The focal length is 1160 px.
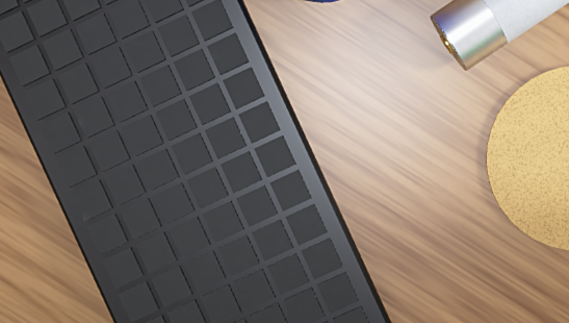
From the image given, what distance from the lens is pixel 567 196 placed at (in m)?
0.585

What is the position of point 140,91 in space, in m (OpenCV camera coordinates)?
(-0.073, -0.036, 0.596)

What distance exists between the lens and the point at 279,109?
0.589 meters

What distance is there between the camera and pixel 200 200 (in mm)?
590

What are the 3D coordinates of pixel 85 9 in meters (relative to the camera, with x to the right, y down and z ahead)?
(-0.101, -0.077, 0.595)

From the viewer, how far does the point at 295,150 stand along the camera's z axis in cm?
58.8

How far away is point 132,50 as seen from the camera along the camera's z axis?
23.35 inches

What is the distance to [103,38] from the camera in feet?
1.951

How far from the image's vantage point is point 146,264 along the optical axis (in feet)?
1.947

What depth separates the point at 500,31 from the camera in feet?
1.846

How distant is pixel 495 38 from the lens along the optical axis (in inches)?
22.20
